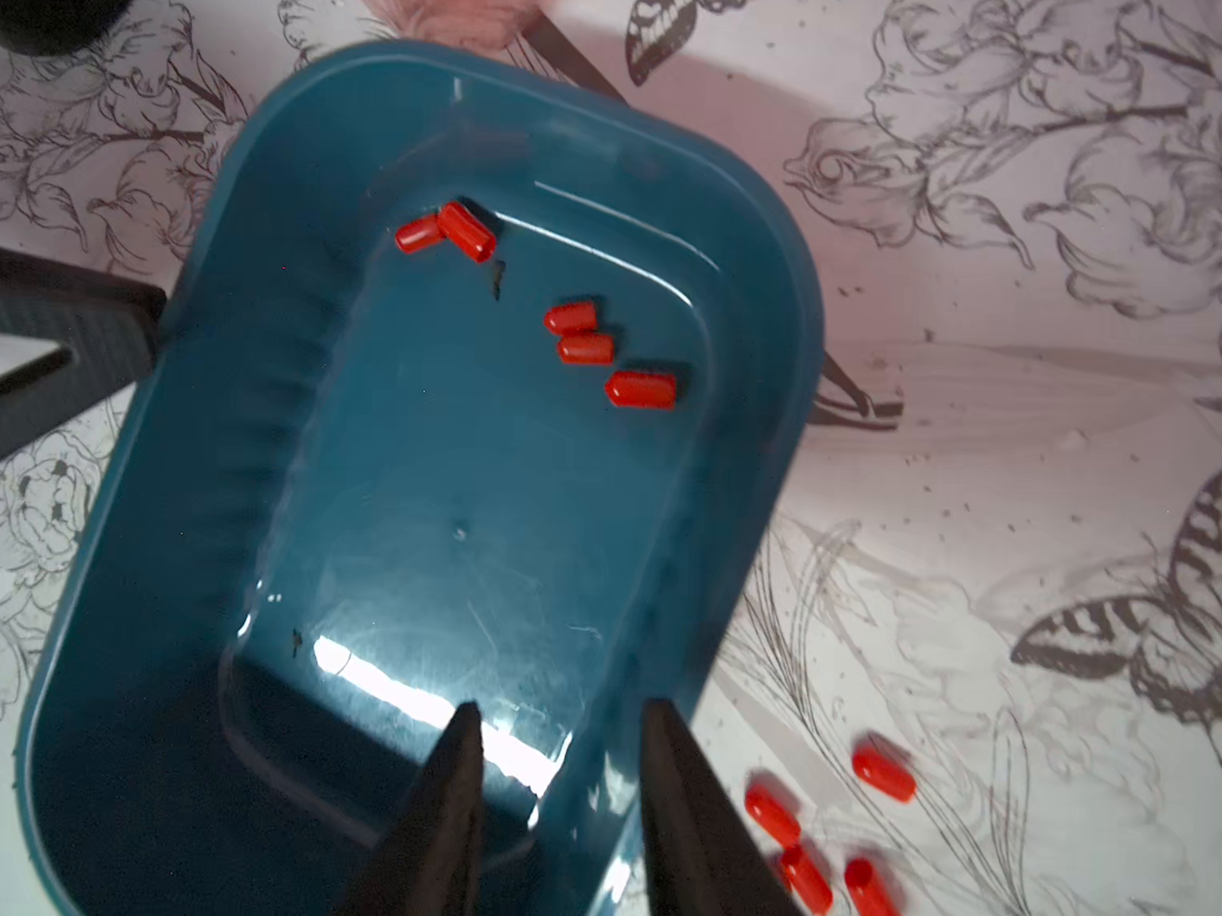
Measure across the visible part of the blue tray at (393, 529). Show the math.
Actual size ≈ 16.5 cm
Edge pixels: (125, 425), (715, 650)
Size in the image = √((715 − 125)² + (650 − 425)²) = 631 px
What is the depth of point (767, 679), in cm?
18.6
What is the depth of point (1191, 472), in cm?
17.0
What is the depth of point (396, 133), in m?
0.17
